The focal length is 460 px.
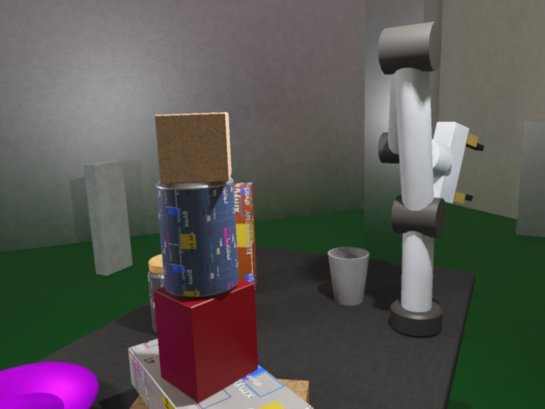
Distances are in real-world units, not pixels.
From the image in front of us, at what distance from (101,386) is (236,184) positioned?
0.43m

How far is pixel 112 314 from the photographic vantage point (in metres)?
2.31

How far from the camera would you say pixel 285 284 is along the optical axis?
918 millimetres

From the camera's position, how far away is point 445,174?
3.021 feet

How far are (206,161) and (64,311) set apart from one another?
7.529 ft

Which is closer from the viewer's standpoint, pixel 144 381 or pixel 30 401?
pixel 144 381

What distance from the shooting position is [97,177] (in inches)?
108.77

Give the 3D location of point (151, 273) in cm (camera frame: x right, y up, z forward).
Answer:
(-18.8, -10.7, 70.9)

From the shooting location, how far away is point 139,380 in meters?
0.52

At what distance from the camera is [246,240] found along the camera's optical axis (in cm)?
85.2

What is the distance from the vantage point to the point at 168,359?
0.46 m

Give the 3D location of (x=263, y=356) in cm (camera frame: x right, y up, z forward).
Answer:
(-1.3, -21.6, 65.0)

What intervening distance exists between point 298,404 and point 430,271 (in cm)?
34.8

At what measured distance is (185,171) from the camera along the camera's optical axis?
1.328ft

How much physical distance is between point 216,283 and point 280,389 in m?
0.12

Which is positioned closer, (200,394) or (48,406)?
(200,394)

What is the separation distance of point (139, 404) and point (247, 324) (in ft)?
0.54

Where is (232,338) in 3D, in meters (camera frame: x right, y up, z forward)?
(-0.039, -0.132, 0.451)

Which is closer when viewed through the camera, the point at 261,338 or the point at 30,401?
the point at 30,401

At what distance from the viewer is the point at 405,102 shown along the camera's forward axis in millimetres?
602

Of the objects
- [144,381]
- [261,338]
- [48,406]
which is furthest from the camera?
[261,338]

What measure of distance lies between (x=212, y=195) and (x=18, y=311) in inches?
95.08

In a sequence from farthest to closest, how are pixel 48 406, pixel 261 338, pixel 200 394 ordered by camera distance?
pixel 261 338 > pixel 48 406 > pixel 200 394
